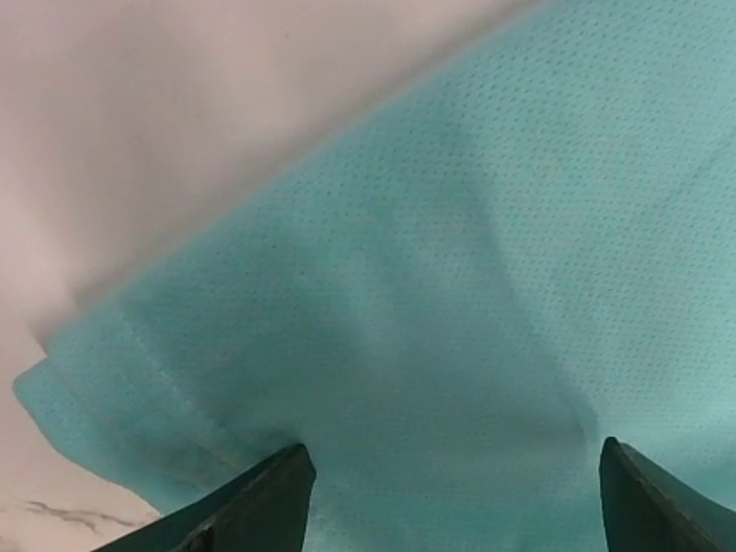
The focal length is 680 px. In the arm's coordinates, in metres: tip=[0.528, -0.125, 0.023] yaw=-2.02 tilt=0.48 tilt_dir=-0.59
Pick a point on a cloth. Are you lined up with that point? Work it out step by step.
Cloth: at (683, 220)
Where the gripper would land: (449, 443)
Error right in the image ≈ 0.049 m
Error up in the image ≈ 0.050 m
Image right, in the arm's axes = (cos(yaw), sin(yaw)) = (cos(-2.02), sin(-2.02)) = (-0.434, -0.901)
Image up, in the arm's axes = (-sin(yaw), cos(yaw)) = (0.901, -0.434)
Move = error right · image right + error up · image up = 0.049 · (-0.434, -0.901) + 0.050 · (0.901, -0.434) = (0.024, -0.066) m
Target = tip + move = (0.528, -0.125) + (0.024, -0.066) = (0.552, -0.191) m
Distance to move = √(0.024² + (-0.066)²) = 0.070 m
Lined up (within 0.02 m)? 0.070 ≥ 0.02, so no
